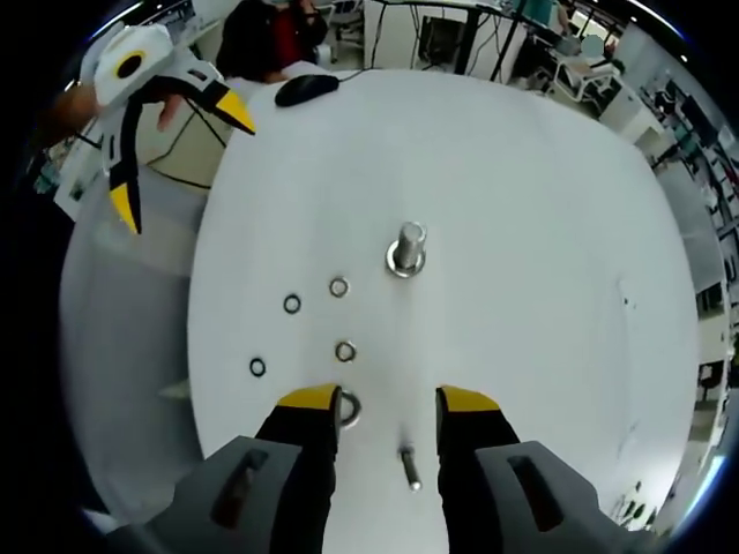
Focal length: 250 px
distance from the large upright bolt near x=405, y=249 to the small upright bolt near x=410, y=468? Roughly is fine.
18 cm
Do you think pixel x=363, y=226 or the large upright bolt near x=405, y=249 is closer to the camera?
The large upright bolt near x=405, y=249
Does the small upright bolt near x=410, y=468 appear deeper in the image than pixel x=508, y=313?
No
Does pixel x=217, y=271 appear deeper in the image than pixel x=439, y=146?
No
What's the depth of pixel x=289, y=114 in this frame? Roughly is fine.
30 cm
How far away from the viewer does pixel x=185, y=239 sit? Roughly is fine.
24 cm
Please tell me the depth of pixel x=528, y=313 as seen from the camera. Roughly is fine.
22 cm
